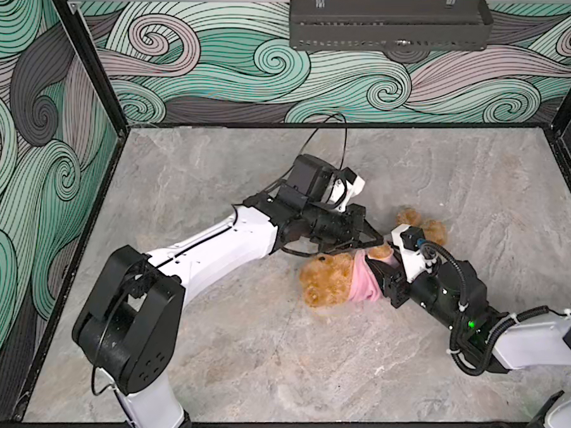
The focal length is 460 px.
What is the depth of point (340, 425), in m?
0.782
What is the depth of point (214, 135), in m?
1.218
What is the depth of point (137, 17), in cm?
103.2
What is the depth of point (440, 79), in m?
1.175
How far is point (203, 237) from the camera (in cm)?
54.9
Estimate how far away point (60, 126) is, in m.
1.002
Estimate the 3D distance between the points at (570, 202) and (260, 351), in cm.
77.0
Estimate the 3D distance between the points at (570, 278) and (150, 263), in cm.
84.9
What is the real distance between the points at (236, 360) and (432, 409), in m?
0.357
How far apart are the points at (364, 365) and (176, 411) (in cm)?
34.9
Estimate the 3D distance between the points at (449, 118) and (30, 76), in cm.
98.8
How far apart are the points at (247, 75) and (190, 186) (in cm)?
31.4
